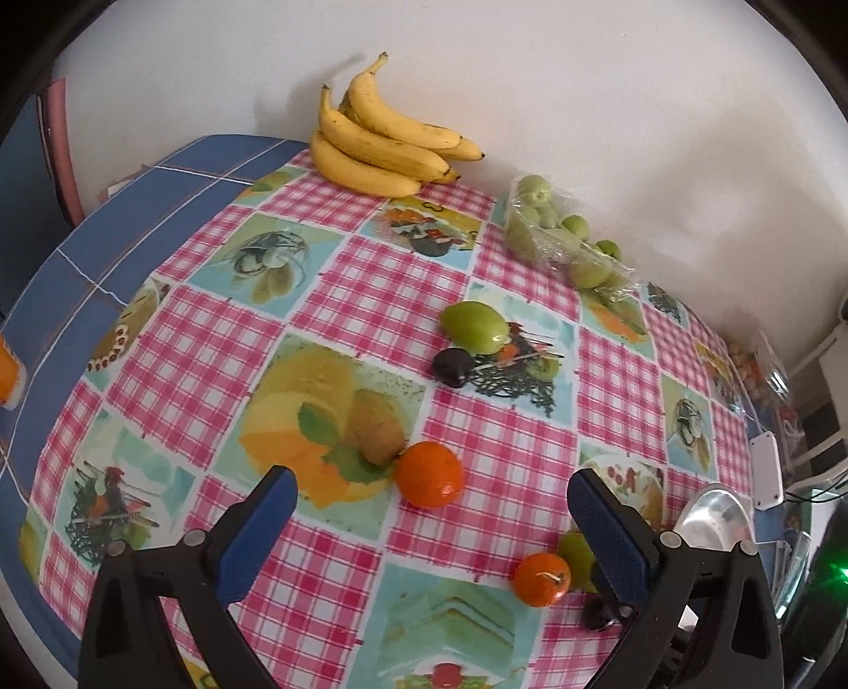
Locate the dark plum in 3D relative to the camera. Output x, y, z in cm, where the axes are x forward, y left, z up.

22.8, -1.6, 0.5

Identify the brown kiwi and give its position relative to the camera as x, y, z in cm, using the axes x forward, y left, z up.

19.1, 3.1, -3.6

